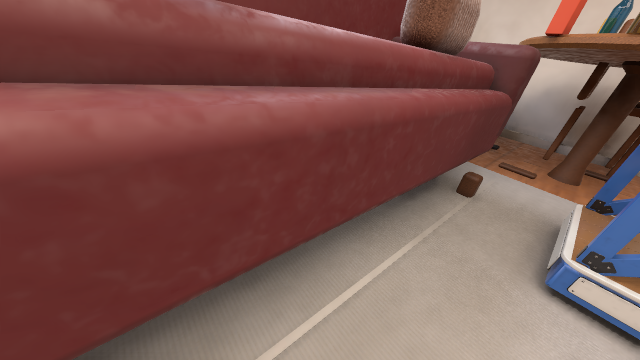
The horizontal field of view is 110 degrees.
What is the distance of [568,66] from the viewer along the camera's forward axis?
2.089 metres

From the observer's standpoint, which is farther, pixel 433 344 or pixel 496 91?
pixel 496 91

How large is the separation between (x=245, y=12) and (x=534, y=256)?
1170 mm

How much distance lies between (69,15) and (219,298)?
22.55 inches

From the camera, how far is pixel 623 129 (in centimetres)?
194.0

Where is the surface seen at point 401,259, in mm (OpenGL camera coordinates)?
(270, -264, -753)

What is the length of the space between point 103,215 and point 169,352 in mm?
420

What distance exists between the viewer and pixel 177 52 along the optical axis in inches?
10.44

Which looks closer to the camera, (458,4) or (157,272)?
(157,272)

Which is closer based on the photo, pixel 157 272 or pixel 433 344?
pixel 157 272

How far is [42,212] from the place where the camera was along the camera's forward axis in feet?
0.586

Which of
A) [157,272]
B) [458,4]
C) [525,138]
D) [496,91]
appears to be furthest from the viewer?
[525,138]

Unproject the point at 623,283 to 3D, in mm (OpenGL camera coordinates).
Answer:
(793, -271, -594)

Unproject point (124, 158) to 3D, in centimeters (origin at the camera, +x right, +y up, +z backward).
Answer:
(-17.0, 1.9, -19.8)

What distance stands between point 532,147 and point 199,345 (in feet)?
10.052

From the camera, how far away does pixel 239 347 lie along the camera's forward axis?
1.582ft

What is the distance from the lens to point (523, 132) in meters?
2.433

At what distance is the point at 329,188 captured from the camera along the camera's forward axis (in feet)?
1.343

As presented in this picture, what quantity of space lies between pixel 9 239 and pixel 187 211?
12.1 cm

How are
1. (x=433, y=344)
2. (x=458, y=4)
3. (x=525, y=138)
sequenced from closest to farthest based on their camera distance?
1. (x=433, y=344)
2. (x=458, y=4)
3. (x=525, y=138)

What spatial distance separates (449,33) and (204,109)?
2.465 ft

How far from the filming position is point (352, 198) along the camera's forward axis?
1.568ft

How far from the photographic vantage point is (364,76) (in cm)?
47.8
